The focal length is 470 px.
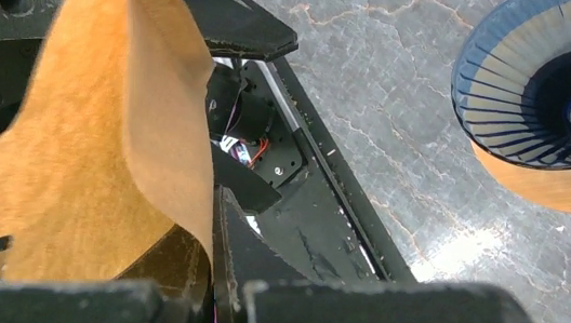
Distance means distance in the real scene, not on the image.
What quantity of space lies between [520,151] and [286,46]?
17.0 cm

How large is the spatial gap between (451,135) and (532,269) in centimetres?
13.3

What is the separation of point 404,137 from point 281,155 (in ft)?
0.524

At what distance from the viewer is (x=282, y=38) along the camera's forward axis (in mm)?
136

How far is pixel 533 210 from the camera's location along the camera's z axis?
0.409 meters

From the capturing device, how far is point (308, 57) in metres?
0.607

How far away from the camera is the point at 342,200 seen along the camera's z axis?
21.10 inches

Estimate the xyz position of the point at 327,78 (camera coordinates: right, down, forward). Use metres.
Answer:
(0.049, -0.103, 0.580)

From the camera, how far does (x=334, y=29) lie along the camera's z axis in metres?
0.587

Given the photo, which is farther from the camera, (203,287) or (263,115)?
(263,115)

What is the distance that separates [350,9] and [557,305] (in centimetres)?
37.3

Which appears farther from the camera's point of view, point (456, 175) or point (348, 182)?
point (348, 182)

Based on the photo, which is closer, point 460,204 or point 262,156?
point 460,204

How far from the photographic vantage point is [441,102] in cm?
47.8

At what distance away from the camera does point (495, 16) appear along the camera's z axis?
0.844 feet

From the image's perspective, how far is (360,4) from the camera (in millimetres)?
569

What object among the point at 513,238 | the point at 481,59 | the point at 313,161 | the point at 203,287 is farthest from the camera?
the point at 313,161

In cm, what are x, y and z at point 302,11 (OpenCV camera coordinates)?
(2.1, -20.4, 63.3)

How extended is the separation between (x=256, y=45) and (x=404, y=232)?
0.379m

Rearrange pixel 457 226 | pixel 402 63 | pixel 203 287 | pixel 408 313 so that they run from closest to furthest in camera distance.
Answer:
1. pixel 408 313
2. pixel 203 287
3. pixel 457 226
4. pixel 402 63

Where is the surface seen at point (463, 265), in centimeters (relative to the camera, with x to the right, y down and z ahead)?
(15.3, 9.0, 43.5)

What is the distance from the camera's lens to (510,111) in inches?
10.84

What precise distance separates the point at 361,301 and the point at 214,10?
0.401ft
